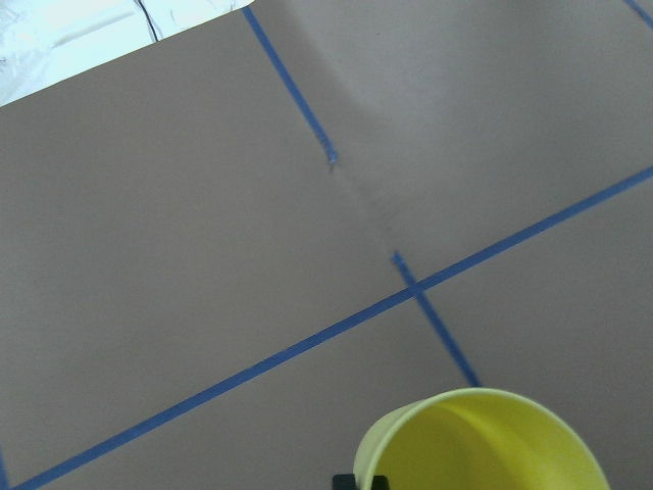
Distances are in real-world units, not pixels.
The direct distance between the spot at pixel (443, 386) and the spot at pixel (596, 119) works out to 318 millimeters.
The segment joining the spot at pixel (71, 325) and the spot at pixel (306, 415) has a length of 237 millimeters.
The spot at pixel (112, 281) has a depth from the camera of 460 millimeters.
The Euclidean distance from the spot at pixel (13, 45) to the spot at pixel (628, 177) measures 808 millimeters.
